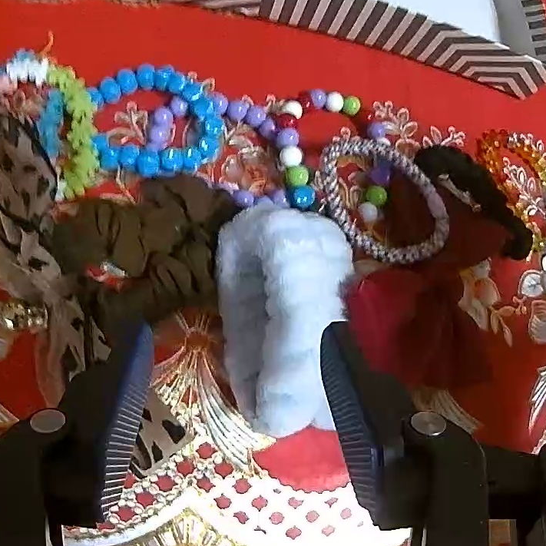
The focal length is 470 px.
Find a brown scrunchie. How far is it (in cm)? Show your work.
Position in the image: (161, 241)
Endpoints: (136, 205), (171, 313)
Span in the image = sqrt((171 - 136)^2 + (313 - 205)^2) = 114 px
Real span ≈ 4.3 cm
Distance = focal length * real span / span in the image = 470 * 4.3 / 114 = 17.7 cm
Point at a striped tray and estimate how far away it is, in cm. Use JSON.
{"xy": [485, 44], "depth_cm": 21.9}
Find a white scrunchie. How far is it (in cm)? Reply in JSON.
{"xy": [280, 262], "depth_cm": 15.1}
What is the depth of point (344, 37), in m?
0.242
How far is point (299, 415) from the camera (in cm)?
15.3
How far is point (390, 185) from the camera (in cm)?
21.0
